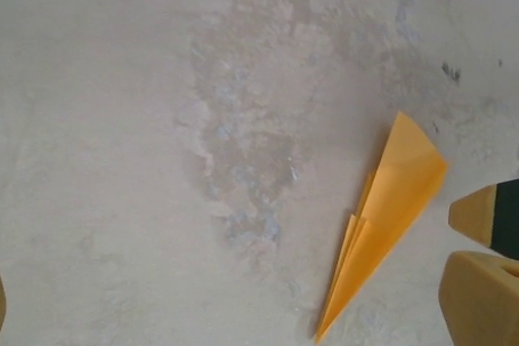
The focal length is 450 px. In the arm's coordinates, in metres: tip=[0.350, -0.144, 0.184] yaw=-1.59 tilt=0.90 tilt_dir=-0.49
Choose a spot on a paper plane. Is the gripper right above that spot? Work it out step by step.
Paper plane: at (384, 218)
Going straight down, the gripper lands at: (56, 263)
Gap right in the picture: about 0.243 m
Gap up in the picture: about 0.036 m
Picture right, in the arm's axes = (cos(yaw), sin(yaw)) = (cos(-1.59), sin(-1.59)) = (-0.019, -1.000)
Picture up, in the arm's axes = (-sin(yaw), cos(yaw)) = (1.000, -0.019)
Move = gap right * picture right + gap up * picture up = 0.243 * (-0.019, -1.000) + 0.036 * (1.000, -0.019) = (0.031, -0.244) m
New position = tip + move = (0.350, -0.144) + (0.031, -0.244) = (0.381, -0.388) m
Length of the move = sqrt(0.031^2 + (-0.244)^2) = 0.246 m
Lined up (within 0.02 m)? 0.246 >= 0.02, so no
